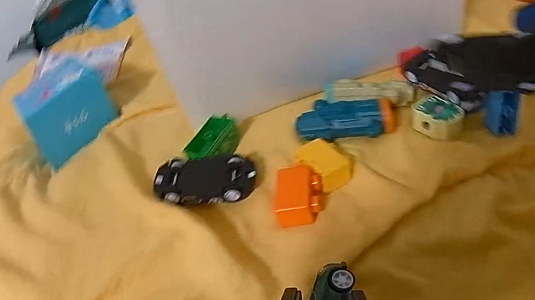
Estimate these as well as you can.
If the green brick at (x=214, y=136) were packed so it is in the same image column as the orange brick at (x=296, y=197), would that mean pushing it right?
yes
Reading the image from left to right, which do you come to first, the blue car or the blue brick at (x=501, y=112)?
the blue car
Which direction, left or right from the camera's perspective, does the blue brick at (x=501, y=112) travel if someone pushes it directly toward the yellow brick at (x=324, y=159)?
left
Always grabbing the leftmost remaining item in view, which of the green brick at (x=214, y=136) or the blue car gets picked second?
the blue car
